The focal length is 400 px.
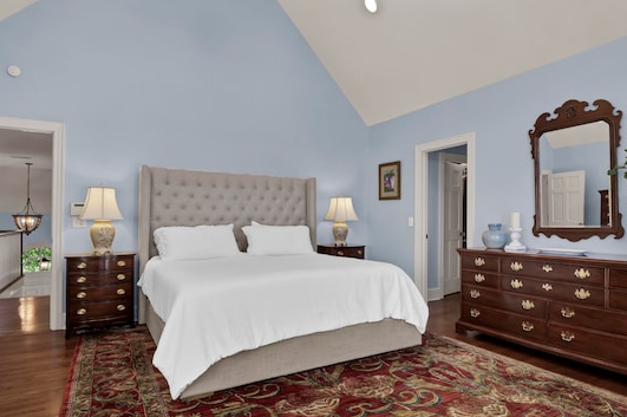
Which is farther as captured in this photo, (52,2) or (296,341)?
(52,2)

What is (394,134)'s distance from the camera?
5498mm

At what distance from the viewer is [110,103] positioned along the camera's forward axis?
432 centimetres

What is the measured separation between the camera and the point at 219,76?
4.89 meters

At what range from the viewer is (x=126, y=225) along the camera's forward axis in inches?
172

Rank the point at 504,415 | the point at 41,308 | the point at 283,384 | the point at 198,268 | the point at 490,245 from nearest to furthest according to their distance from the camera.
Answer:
the point at 504,415
the point at 283,384
the point at 198,268
the point at 490,245
the point at 41,308

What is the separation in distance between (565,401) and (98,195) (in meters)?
4.11

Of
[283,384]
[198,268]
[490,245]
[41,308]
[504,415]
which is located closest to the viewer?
[504,415]

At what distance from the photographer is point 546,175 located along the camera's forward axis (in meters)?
3.64

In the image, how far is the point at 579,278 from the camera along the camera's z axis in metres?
2.90

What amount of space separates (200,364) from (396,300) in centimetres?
155

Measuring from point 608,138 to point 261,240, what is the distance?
330cm

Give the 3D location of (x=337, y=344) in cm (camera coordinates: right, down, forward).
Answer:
(18, 100, 292)

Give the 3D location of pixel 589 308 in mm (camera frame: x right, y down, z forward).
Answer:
(2011, 731, 2837)

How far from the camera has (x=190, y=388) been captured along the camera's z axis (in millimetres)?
2363

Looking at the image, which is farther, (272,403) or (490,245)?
(490,245)

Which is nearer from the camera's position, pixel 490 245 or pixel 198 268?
pixel 198 268

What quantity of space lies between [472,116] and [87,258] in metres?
4.16

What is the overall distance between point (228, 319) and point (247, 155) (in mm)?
2933

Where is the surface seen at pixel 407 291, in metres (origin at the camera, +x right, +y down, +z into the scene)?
(0.76, 0.67, 3.19)

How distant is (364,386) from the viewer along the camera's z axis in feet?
8.47

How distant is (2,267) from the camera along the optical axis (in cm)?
648

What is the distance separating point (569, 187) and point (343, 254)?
265 centimetres
